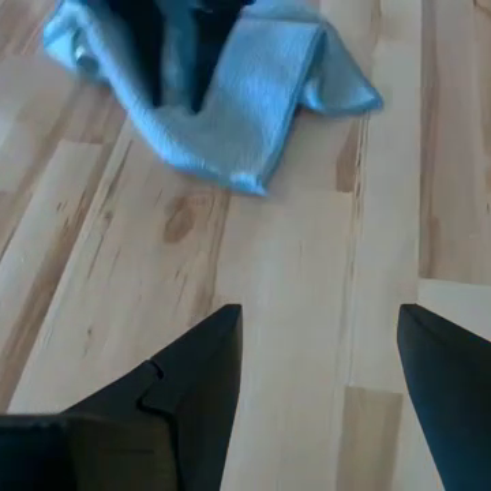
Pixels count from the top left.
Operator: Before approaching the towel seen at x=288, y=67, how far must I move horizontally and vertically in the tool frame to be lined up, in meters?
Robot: left 0.010m / up 0.069m
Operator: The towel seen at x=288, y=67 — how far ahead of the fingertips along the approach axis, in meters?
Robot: 0.223m
